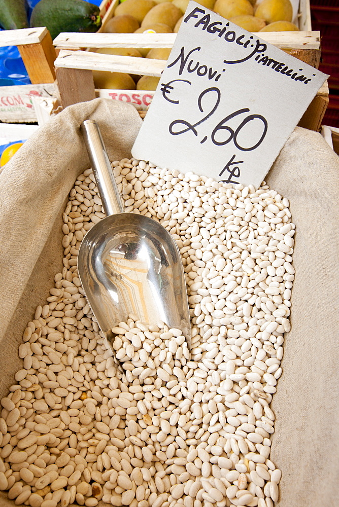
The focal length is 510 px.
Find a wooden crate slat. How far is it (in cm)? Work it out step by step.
Location: (171, 37)
Endpoints: (53, 41), (319, 39)
Size in pixels = √((319 − 53)² + (41 − 39)²) = 266 px
True size ≈ 35.2 cm
Distance from the camera = focal length × true size / size in pixels = 510 × 35.2 / 266 = 67.5 cm
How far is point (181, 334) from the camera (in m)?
0.577
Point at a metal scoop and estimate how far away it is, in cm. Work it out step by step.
Location: (128, 257)
Endpoints: (81, 123), (189, 349)
Size in pixels = √((189 − 81)² + (349 − 123)²) = 250 px
True size ≈ 29.5 cm
Distance from the camera = focal length × true size / size in pixels = 510 × 29.5 / 250 = 60.2 cm
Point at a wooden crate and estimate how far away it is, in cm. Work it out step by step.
Location: (88, 62)
Endpoints: (56, 64), (315, 66)
Size in pixels = √((315 − 56)² + (66 − 64)²) = 259 px
True size ≈ 34.5 cm
Distance from the camera = focal length × true size / size in pixels = 510 × 34.5 / 259 = 67.9 cm
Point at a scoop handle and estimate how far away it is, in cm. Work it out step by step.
Location: (101, 168)
Endpoints: (87, 119), (114, 214)
Size in pixels = √((114 − 87)² + (214 − 119)²) = 99 px
True size ≈ 12.0 cm
Distance from the camera = focal length × true size / size in pixels = 510 × 12.0 / 99 = 61.8 cm
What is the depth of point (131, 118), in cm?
67.8
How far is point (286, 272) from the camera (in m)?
0.599
